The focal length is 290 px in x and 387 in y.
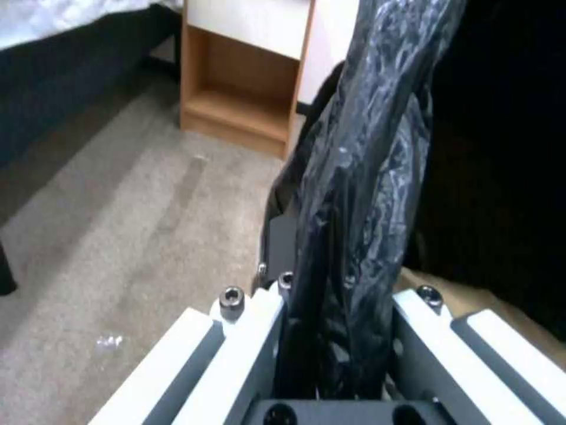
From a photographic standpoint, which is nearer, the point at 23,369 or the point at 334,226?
the point at 334,226

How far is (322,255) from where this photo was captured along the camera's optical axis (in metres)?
0.076

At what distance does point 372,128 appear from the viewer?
69 mm

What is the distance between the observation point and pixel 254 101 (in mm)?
1166

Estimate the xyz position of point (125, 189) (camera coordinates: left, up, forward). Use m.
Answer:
(0.414, 0.046, 0.755)

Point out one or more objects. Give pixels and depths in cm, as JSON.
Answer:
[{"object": "crinkled bag", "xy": [354, 195], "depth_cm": 6.9}]

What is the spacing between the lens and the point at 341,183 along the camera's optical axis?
70 mm

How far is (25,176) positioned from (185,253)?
430 millimetres

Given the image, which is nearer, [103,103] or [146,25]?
[146,25]

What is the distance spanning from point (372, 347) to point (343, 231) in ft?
0.083

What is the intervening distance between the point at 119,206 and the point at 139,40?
34.8 cm

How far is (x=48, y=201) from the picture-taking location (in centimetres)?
66.1

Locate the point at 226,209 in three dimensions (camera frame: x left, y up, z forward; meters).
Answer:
(0.153, 0.005, 0.792)

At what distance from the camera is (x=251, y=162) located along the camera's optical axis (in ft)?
3.227

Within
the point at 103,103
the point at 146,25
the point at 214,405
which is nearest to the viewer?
the point at 214,405

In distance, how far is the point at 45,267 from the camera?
0.553 meters

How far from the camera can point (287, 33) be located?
861 millimetres

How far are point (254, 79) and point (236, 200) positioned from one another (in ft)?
1.872
